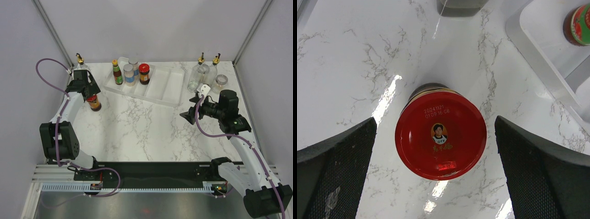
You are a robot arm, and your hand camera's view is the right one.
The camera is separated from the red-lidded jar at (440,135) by 14.1 cm.
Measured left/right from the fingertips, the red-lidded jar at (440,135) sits 0.4 cm right.
